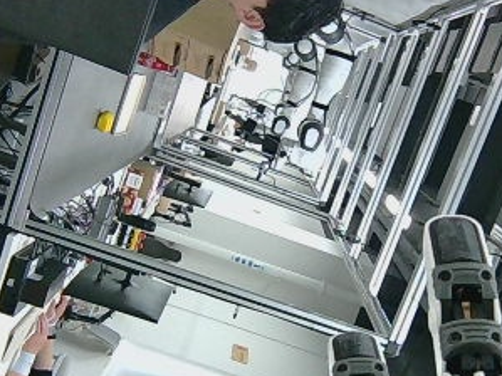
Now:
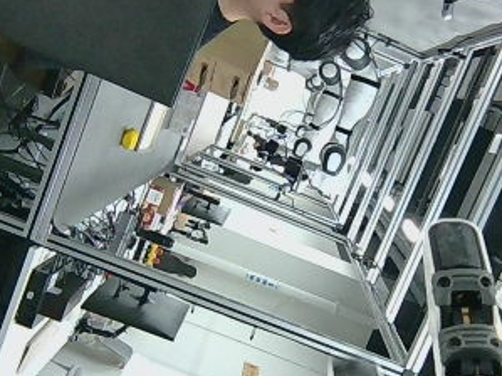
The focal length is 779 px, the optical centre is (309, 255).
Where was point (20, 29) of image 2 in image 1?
out of view
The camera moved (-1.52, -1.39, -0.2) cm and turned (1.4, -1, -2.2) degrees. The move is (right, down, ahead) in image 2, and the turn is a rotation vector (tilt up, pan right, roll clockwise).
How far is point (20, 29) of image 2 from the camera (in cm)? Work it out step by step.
Same point in image 1: out of view, so can't triangulate
Depth ≈ 65.7 cm
